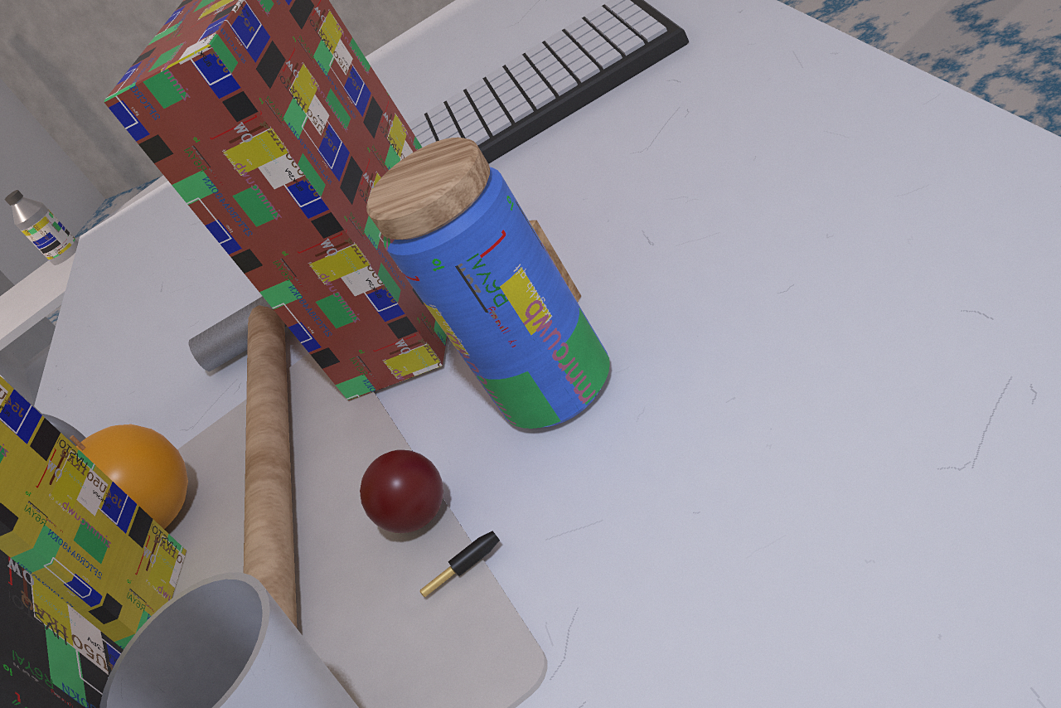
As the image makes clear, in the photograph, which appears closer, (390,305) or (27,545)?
(27,545)

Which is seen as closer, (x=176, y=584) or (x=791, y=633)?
(x=791, y=633)

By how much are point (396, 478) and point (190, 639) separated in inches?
4.86

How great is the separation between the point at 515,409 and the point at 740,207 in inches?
7.09

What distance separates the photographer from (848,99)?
2.020 feet

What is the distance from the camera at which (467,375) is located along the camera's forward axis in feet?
1.952

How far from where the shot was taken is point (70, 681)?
378 mm

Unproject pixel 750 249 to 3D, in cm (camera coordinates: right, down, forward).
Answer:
(11.6, -5.5, 55.4)

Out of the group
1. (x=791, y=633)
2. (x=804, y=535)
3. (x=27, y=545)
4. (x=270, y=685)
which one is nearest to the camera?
(x=270, y=685)

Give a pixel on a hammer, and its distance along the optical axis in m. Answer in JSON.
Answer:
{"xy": [261, 442], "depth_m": 0.593}

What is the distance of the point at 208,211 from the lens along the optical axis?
1.796 feet

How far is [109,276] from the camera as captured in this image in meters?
1.012

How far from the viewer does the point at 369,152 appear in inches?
24.20

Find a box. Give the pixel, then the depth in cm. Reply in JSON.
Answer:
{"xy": [288, 172], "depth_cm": 53.1}

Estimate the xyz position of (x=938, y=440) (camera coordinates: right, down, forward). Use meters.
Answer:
(0.158, 0.034, 0.407)

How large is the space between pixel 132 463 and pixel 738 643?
36.3cm

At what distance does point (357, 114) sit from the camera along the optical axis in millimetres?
618

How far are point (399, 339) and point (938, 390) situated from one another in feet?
0.968

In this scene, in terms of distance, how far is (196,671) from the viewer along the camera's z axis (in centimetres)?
39.9
